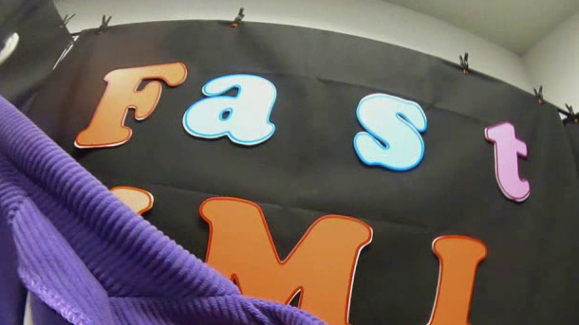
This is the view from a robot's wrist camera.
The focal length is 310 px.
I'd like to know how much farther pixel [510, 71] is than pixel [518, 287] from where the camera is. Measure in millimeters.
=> Around 1245 millimetres
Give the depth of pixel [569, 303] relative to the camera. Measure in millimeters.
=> Around 584 millimetres
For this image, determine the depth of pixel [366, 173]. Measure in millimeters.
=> Around 729 millimetres
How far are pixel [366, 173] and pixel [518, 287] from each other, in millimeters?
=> Around 580 millimetres
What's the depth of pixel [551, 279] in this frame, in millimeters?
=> Around 622 millimetres
